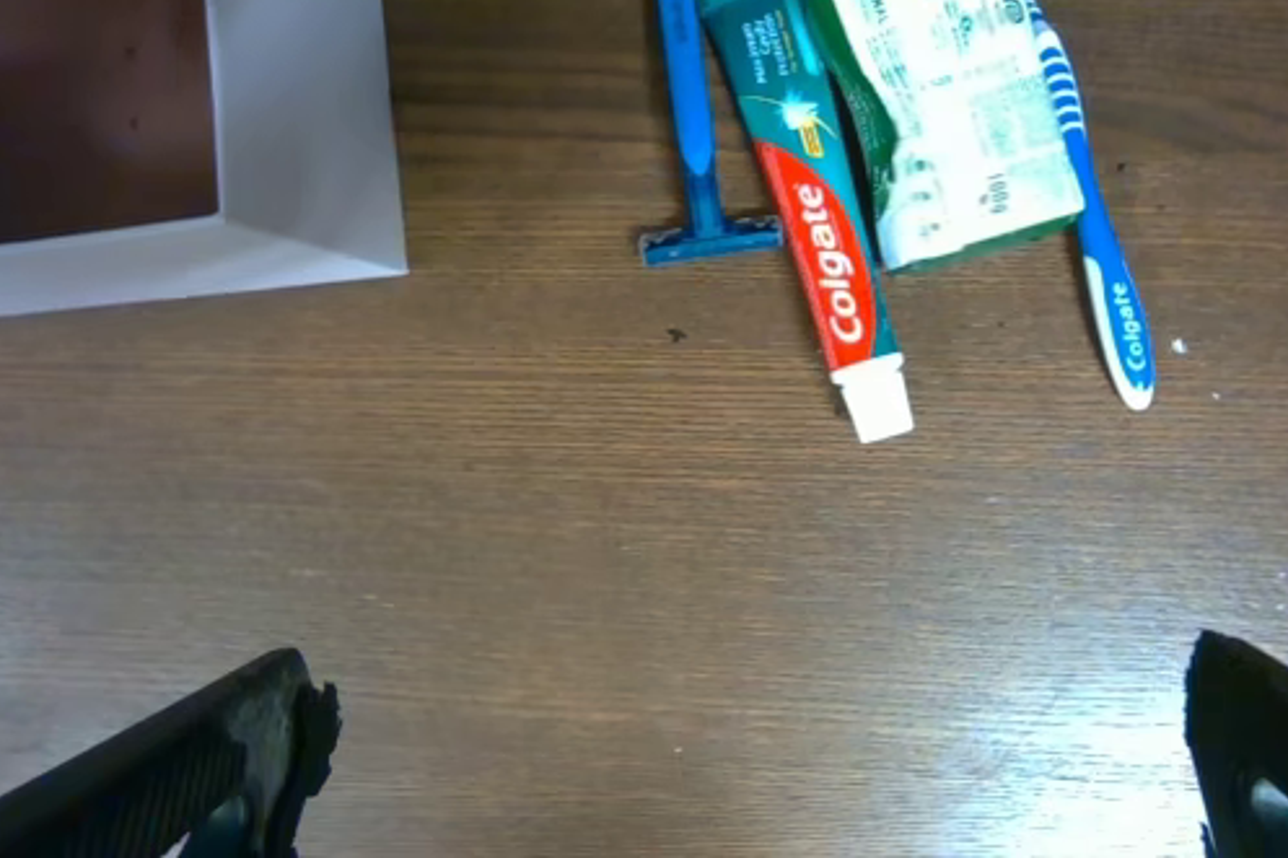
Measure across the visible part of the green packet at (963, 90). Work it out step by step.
Real span ≈ 5.1 cm
Edge pixels: (854, 121), (1039, 69)
Span in pixels = sqrt((1039 - 854)^2 + (121 - 69)^2) = 192 px
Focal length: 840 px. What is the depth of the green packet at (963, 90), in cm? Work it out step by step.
Distance = focal length * real span / span in pixels = 840 * 5.1 / 192 = 22.3 cm
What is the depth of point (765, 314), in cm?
26.0
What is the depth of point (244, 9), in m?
0.183
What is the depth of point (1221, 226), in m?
0.254
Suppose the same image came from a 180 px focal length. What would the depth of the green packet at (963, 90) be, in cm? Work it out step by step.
Distance = focal length * real span / span in pixels = 180 * 5.1 / 192 = 4.8 cm
